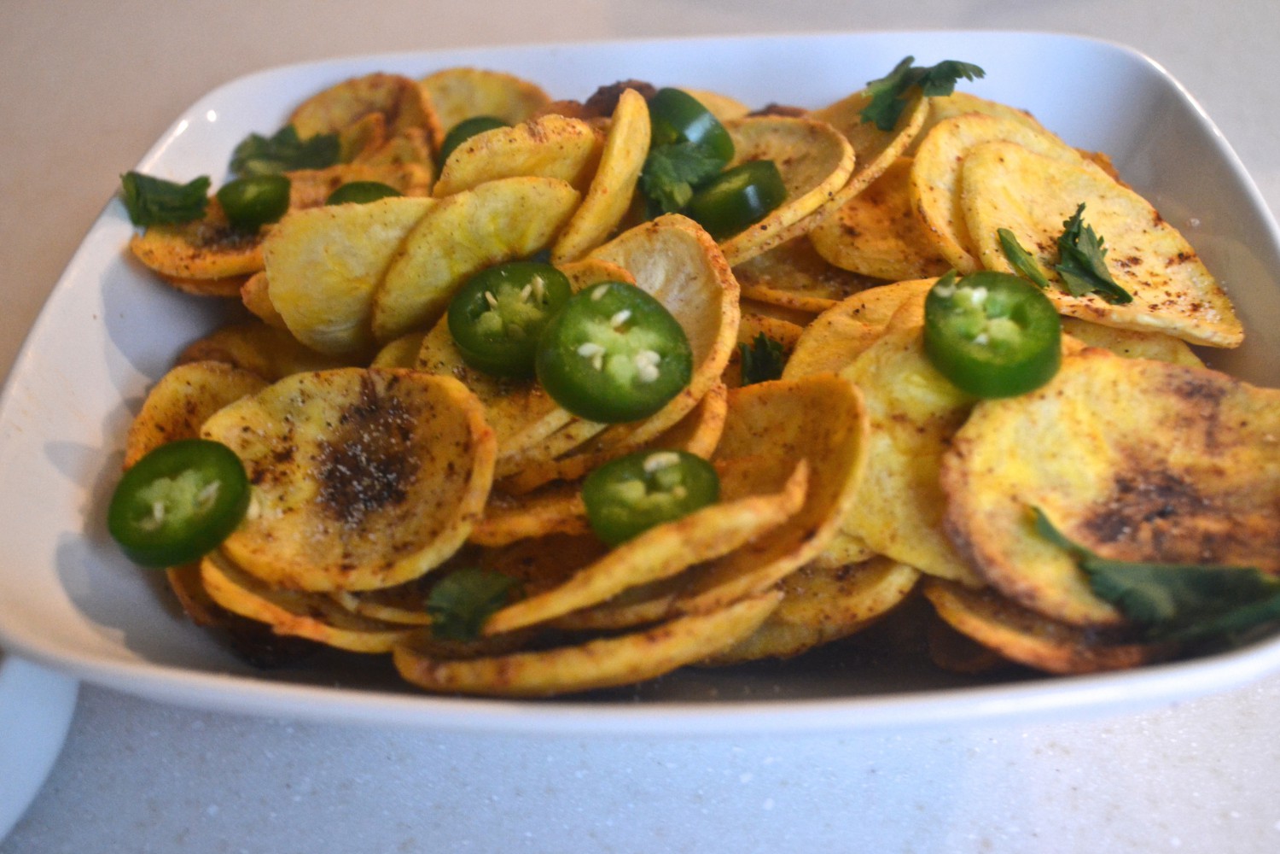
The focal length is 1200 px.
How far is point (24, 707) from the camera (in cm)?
19.3
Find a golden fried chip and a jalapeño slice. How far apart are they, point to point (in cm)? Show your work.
Golden fried chip: pixel (590, 657), depth ~ 16.7 cm
Jalapeño slice: pixel (613, 355), depth ~ 18.5 cm
Offset across the image ~ 4.3 cm
Depth offset = 18.5 - 16.7 = 1.8 cm
Straight-line distance = sqrt(offset across the image**2 + depth offset**2) = sqrt(4.3**2 + 1.8**2) = 4.7 cm
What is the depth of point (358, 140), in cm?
28.5
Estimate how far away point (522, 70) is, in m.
0.290
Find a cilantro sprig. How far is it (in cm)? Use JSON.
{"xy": [909, 79], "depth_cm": 24.4}
